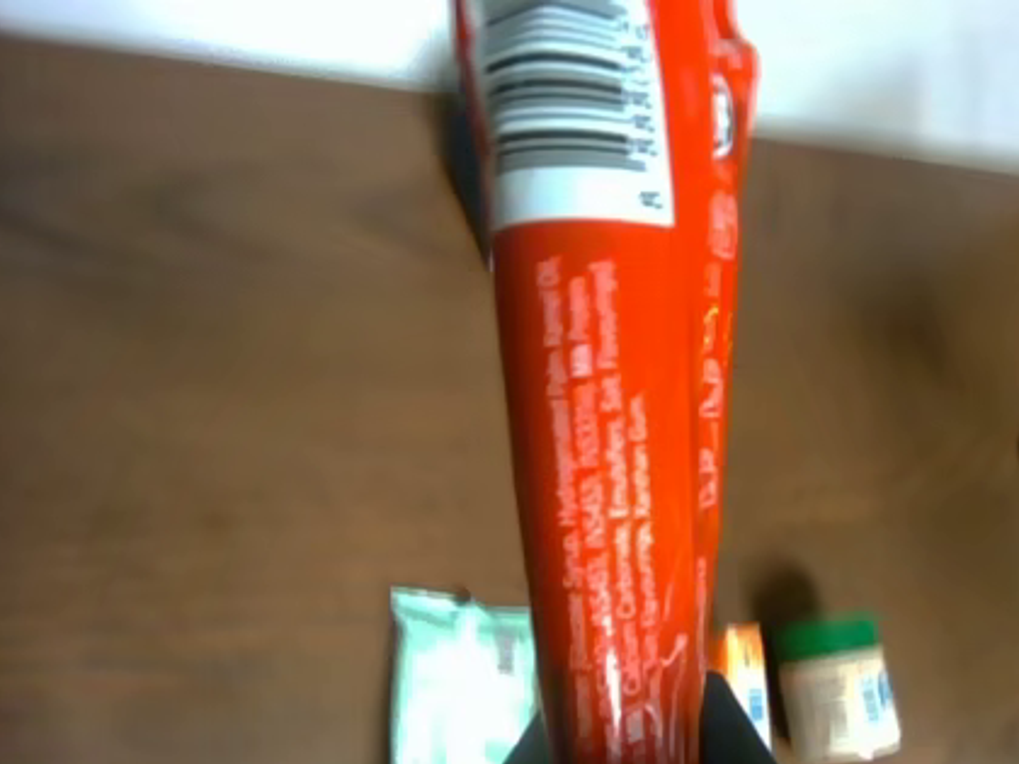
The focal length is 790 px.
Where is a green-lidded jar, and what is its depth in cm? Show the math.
Location: (845, 728)
Opposite edges: (822, 620), (851, 760)
Span in pixels = √((851 − 822)² + (760 − 620)²) = 143 px
Physical span ≈ 8.2 cm
Distance from the camera = focal length × physical span / span in pixels = 790 × 8.2 / 143 = 45.3 cm
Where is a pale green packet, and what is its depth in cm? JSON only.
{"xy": [462, 714], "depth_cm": 39.8}
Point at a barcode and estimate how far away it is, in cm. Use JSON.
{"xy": [568, 88], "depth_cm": 6.3}
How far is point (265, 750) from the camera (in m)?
0.37
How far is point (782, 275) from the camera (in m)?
0.65
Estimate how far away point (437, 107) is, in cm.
53.8
